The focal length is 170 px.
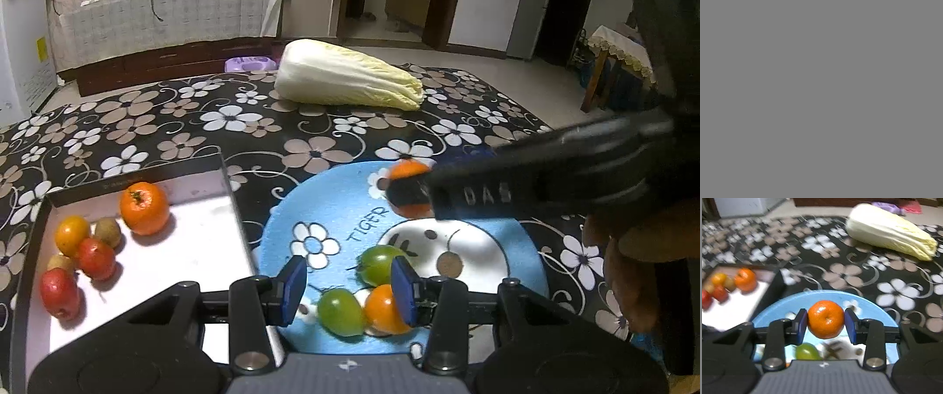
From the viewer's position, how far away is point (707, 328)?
15.1cm

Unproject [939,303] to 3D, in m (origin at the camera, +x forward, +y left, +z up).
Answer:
(0.247, -0.197, -0.019)

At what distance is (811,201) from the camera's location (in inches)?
67.13

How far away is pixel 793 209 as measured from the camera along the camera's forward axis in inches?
69.90

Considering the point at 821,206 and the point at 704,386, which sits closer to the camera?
the point at 704,386

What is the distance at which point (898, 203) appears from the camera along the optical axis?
1.408m

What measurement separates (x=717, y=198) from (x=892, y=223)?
2342 millimetres

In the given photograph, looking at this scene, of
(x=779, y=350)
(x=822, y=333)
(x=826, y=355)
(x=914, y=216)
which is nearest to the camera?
(x=779, y=350)

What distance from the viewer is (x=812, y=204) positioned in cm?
172.5

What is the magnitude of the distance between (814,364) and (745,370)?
2.4cm

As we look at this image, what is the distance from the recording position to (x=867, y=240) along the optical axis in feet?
1.161

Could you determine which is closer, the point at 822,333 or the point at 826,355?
the point at 822,333

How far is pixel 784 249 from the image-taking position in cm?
40.3

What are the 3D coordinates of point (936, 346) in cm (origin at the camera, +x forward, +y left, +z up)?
(6.0, -4.8, -2.4)

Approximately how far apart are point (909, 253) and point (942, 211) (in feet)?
6.181

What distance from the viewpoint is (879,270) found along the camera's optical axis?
0.318 m

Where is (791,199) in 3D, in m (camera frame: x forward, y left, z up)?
(2.041, 0.426, 1.270)

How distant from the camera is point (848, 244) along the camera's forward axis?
15.10 inches

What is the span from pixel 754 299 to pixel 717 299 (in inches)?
3.00

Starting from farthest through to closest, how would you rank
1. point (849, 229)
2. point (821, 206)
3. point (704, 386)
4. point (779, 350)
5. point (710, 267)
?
point (821, 206) > point (710, 267) > point (849, 229) > point (779, 350) > point (704, 386)

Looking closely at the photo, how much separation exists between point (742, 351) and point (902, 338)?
2.93 inches

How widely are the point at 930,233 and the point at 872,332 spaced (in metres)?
0.439

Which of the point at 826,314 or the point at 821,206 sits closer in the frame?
the point at 826,314
